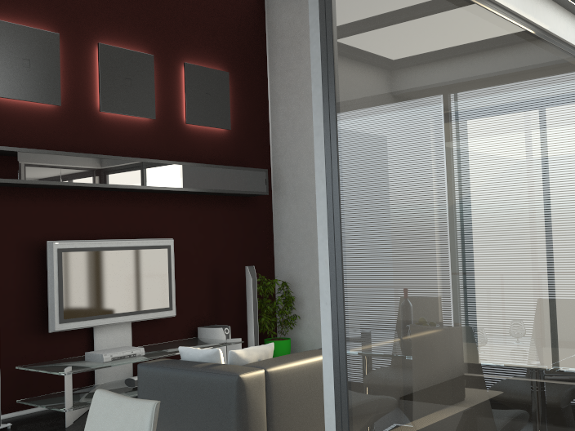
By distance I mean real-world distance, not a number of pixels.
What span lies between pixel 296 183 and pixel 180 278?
191cm

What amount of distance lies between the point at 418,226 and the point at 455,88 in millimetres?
481

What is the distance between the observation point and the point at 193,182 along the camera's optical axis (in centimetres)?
761

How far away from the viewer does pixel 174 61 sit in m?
7.91

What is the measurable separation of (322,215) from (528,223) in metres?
0.81

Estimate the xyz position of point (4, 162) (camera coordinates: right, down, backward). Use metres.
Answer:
(-2.46, -0.47, -6.36)

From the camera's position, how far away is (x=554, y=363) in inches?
85.7

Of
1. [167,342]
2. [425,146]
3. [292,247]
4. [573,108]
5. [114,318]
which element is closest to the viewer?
[573,108]

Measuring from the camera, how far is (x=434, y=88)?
2.45m

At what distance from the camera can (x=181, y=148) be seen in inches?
312

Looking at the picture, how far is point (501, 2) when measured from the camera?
2295mm

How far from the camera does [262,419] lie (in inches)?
164

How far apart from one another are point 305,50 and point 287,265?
2.61 meters

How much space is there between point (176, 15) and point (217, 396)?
16.7ft

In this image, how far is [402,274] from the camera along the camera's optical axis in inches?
99.4

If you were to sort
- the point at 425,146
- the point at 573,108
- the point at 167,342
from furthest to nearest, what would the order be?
the point at 167,342
the point at 425,146
the point at 573,108

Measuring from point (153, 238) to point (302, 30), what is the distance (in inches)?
124

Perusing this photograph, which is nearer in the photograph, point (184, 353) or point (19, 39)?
point (184, 353)

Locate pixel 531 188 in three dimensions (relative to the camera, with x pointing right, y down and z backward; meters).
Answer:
(0.76, -0.08, -2.23)

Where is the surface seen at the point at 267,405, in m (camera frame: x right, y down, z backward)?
(-0.12, 1.11, -4.23)

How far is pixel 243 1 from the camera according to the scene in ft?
28.9

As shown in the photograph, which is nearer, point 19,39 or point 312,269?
point 19,39
